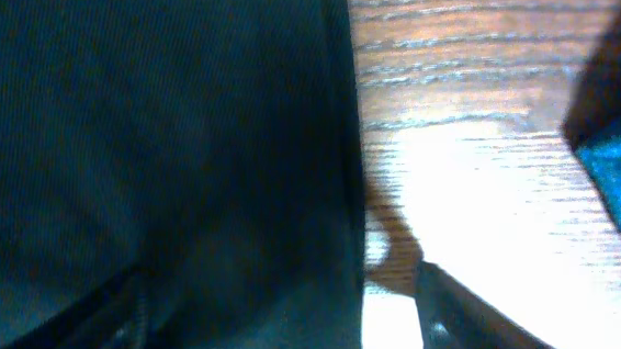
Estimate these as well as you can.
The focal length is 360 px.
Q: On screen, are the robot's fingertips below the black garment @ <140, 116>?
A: yes
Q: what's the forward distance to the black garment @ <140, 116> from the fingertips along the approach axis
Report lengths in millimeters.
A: approx. 9 millimeters
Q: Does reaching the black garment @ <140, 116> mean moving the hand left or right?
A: left
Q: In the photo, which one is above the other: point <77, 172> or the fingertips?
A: point <77, 172>
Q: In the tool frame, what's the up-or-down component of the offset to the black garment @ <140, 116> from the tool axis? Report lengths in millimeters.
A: up: 44 millimeters
